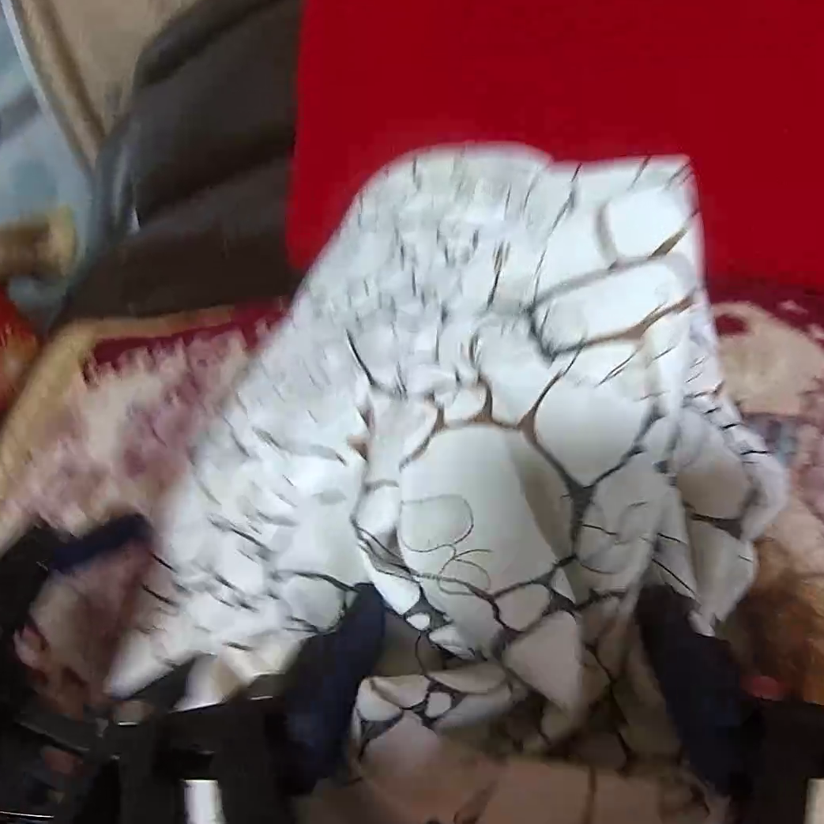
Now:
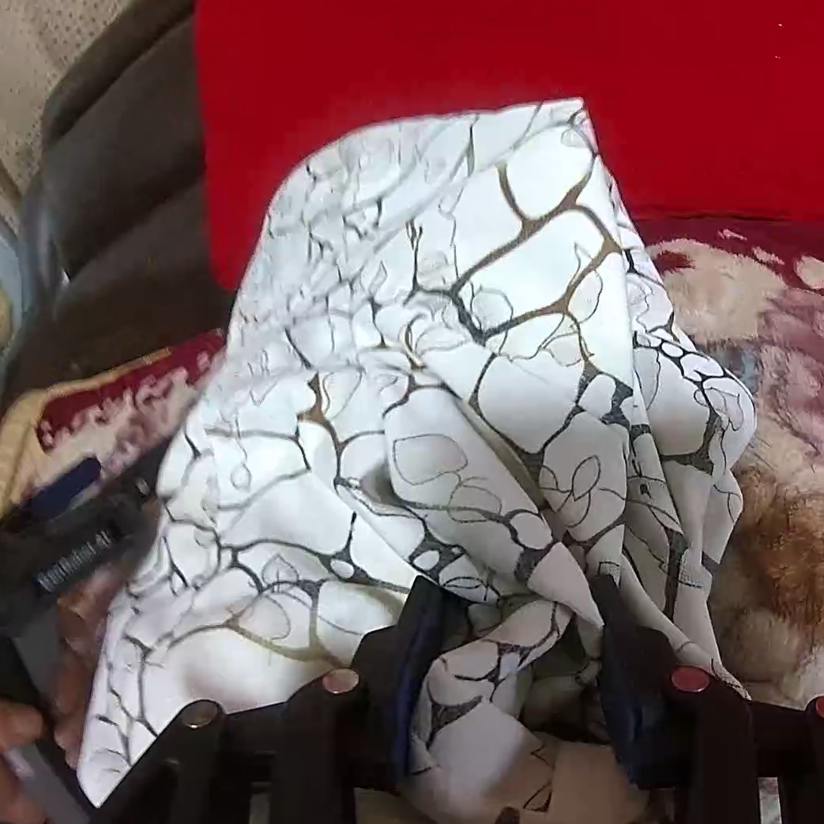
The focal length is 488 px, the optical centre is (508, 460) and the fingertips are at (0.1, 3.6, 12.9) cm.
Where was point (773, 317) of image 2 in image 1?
[817, 398]
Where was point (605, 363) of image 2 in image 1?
[669, 407]
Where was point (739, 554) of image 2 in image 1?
[744, 617]
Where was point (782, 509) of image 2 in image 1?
[790, 582]
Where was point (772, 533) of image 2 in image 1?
[777, 603]
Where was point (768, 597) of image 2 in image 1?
[763, 661]
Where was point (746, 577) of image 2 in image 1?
[749, 639]
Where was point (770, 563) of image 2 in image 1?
[770, 630]
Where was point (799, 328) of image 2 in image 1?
out of view
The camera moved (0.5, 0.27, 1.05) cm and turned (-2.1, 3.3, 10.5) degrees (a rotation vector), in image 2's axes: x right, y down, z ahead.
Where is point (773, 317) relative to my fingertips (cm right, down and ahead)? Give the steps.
Match in image 1: (817, 398)
Lens distortion: too large to triangulate
Depth ≈ 17.1 cm
Right of the camera ≈ 10.8 cm
Down from the camera ≈ -5.8 cm
From the fingertips = (right, down, depth) - fingertips = (10.8, -5.8, 17.1) - (0.1, 3.6, 12.9) = (10.7, -9.4, 4.2) cm
Would the fingertips close on that exact spot? no
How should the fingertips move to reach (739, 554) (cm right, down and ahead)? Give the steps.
Match in image 1: (744, 617)
Lens distortion: too large to triangulate
Depth ≈ 12.6 cm
Right of the camera ≈ 6.6 cm
Down from the camera ≈ 2.7 cm
From the fingertips = (right, down, depth) - fingertips = (6.6, 2.7, 12.6) - (0.1, 3.6, 12.9) = (6.5, -0.9, -0.3) cm
Would the fingertips close on that exact spot? no
